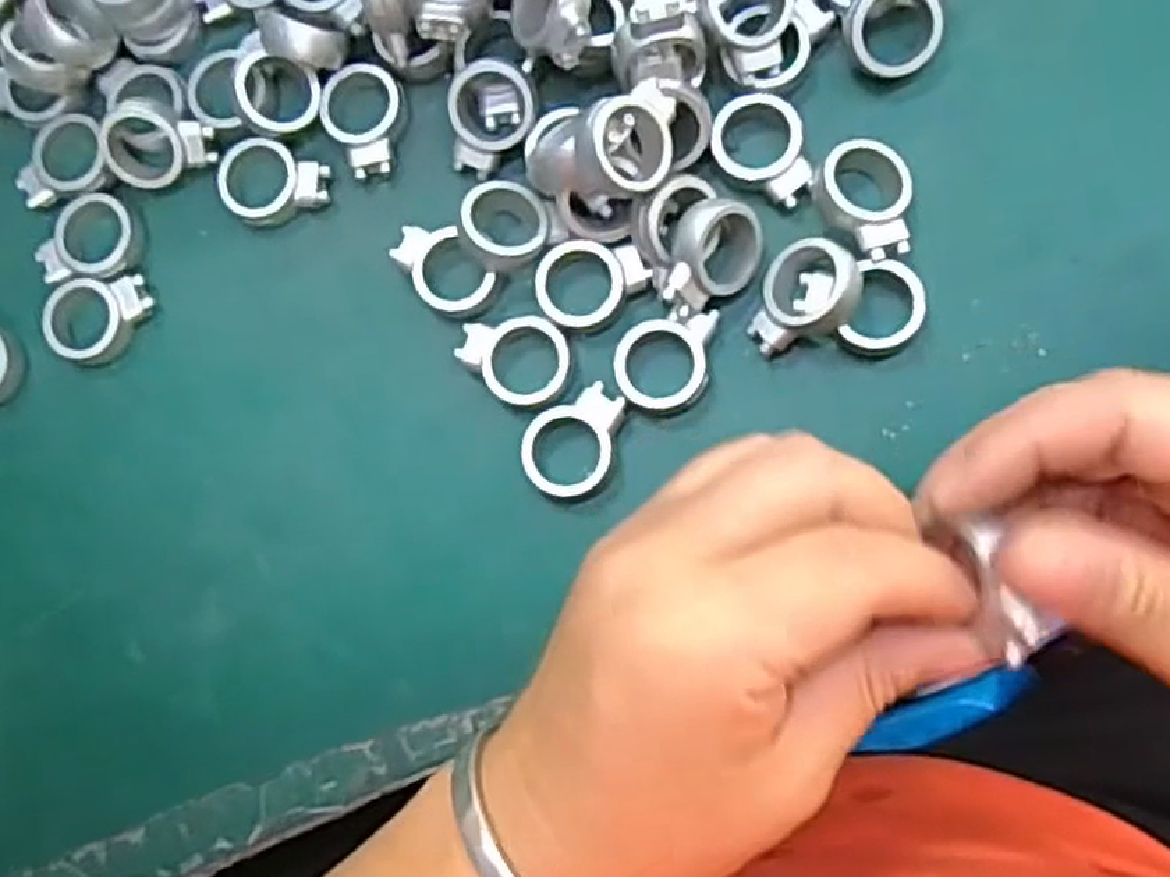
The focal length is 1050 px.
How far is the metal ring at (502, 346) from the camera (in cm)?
30.5
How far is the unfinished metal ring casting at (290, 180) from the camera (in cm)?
32.3
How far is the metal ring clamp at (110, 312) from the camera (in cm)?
32.8
